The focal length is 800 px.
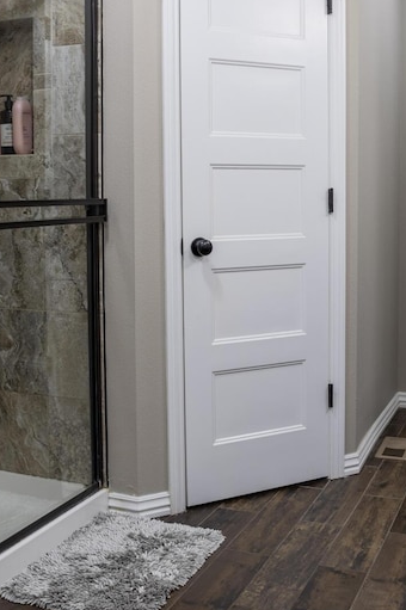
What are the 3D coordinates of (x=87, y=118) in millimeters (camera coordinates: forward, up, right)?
(2747, 645, -398)

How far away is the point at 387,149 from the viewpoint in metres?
3.75

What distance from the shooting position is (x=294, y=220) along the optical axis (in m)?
3.04

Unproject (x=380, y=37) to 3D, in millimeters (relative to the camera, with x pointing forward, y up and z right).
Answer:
(3479, 1193, 790)

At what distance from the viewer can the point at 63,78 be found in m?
2.61

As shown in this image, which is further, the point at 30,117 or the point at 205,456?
the point at 205,456

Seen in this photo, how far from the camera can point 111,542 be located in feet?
8.62

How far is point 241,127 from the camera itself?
9.49 ft

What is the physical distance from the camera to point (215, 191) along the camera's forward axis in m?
2.87

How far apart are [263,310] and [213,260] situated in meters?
0.30

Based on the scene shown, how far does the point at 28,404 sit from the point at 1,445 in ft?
0.54

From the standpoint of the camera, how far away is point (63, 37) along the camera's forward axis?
2606 millimetres

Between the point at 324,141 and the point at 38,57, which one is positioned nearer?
the point at 38,57

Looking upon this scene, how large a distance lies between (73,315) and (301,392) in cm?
96

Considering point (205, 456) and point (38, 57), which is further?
point (205, 456)

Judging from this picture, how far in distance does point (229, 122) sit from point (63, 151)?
62 cm

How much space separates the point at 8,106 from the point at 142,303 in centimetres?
81

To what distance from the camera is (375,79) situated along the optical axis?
11.2 feet

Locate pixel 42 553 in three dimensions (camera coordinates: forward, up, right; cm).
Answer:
(256, -77, -50)

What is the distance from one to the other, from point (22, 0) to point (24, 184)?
0.57m

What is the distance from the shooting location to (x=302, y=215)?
3055 millimetres
